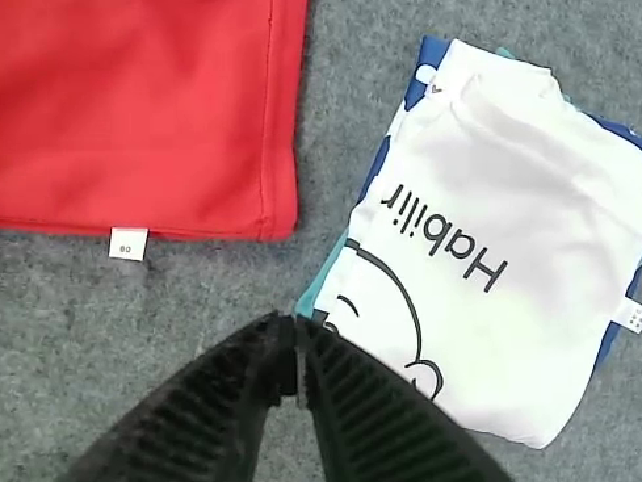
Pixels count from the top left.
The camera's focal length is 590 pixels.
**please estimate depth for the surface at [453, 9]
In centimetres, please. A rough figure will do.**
33 centimetres

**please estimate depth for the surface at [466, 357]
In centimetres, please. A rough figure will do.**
29 centimetres

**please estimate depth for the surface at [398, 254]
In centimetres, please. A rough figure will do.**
28 centimetres

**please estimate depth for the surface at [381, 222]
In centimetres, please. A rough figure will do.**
28 centimetres

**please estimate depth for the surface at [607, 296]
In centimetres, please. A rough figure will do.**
30 centimetres

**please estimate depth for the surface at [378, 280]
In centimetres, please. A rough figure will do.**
28 centimetres

